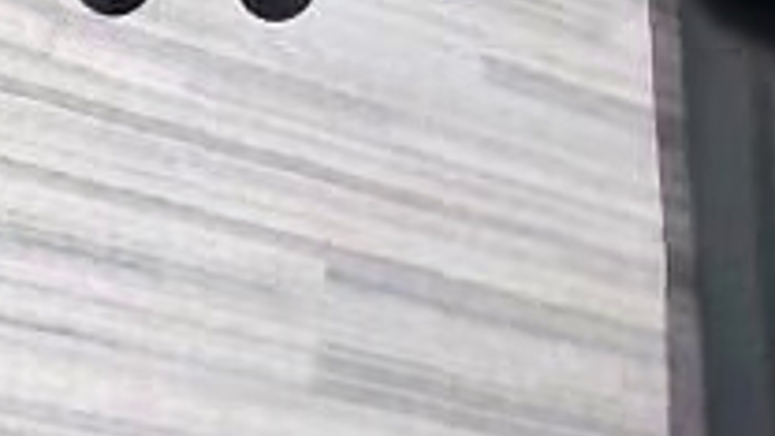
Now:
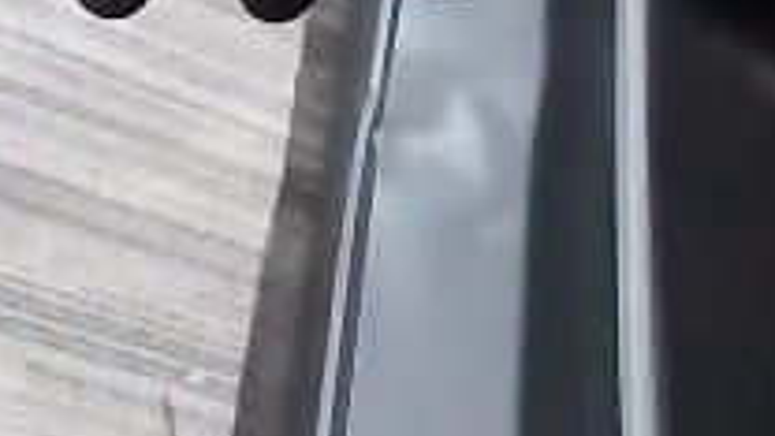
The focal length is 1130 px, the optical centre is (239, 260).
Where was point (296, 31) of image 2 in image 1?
[645, 119]
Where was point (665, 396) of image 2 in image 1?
out of view
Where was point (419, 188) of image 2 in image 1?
out of view
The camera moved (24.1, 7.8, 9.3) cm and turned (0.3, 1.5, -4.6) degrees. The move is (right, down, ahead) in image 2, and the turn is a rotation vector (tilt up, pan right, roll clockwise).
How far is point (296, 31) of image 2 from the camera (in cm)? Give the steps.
Match in image 1: (645, 119)
Lens distortion: small
Corrected for the turn = (645, 119) rotated by (-0.3, -1.5, 4.6) degrees = (621, 158)
Disparity in x = 621 - 296 = 325 px
Pixels from centre = 621 - 239 = 382 px
Depth = (focal length * move right - pixels from centre * move ahead) / disparity = (1130 * 24.1 - 382 * 9.3) / 325 = (27233 - 3552.6) / 325 = 23680.4 / 325 = 72.9 cm
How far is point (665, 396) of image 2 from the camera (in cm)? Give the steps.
Match in image 1: out of view, so can't triangulate
Depth: about 56.3 cm
